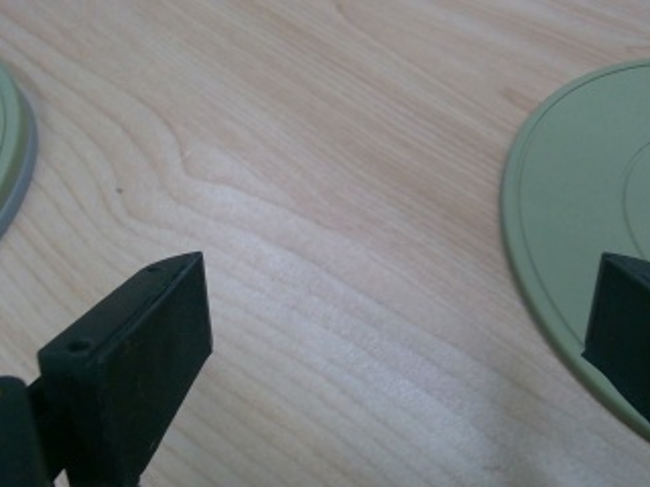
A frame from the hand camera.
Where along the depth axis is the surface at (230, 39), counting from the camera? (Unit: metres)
0.203 metres, roughly.
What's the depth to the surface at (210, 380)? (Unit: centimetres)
I'd estimate 13.2 centimetres.
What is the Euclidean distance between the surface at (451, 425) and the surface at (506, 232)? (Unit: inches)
Around 2.4 inches, point to point.
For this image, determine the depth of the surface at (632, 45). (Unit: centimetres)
Estimated at 17.9 centimetres.
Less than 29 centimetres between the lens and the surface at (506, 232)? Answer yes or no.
yes
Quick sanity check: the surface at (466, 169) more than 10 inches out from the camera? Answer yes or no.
no
